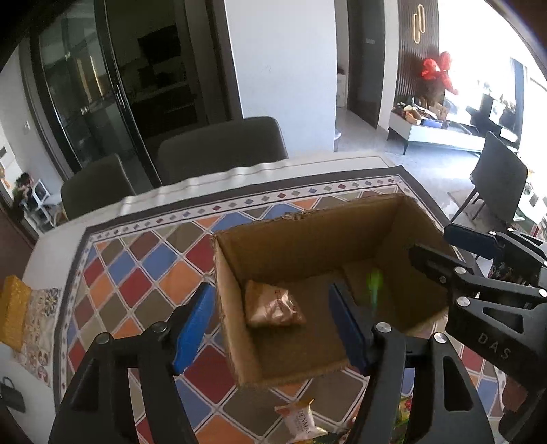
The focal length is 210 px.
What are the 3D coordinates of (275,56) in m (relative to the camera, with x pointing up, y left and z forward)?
(0.954, -0.023, 0.845)

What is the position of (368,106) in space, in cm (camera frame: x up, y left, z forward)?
(181.2, -140.6, 239.9)

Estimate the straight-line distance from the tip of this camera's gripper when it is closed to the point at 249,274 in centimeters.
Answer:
13.9

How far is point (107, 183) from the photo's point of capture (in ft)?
1.888

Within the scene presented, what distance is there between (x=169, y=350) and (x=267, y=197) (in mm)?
415

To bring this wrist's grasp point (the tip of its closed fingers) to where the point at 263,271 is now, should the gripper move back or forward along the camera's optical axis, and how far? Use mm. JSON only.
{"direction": "forward", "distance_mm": 137}

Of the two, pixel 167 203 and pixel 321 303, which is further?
pixel 167 203

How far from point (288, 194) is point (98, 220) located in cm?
57.2

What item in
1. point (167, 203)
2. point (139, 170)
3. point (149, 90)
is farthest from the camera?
point (149, 90)

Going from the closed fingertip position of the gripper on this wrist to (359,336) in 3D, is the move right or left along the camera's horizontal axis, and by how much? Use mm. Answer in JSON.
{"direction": "right", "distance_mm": 36}

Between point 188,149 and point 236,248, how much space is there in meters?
0.440

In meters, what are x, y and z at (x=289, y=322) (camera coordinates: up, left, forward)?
(-0.115, -0.023, 0.251)

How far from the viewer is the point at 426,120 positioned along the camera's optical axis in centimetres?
149.7

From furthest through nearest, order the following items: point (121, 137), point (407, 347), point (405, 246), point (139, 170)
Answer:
point (139, 170) → point (121, 137) → point (405, 246) → point (407, 347)

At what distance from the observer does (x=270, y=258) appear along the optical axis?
248 mm

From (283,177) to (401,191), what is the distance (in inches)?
11.69

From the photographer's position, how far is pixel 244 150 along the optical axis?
549mm

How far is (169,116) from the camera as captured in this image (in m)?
2.544

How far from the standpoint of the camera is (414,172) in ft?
5.426

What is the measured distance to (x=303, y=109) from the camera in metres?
1.129

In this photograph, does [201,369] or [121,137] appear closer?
[201,369]

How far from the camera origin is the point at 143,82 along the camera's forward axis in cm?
213.9

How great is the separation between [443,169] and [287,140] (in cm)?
185.3

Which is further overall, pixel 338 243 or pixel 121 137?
pixel 121 137

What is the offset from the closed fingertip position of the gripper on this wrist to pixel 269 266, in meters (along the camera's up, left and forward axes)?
(-0.008, 0.001, 0.131)

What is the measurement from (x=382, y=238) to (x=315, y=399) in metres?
0.244

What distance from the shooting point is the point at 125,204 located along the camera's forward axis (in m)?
0.511
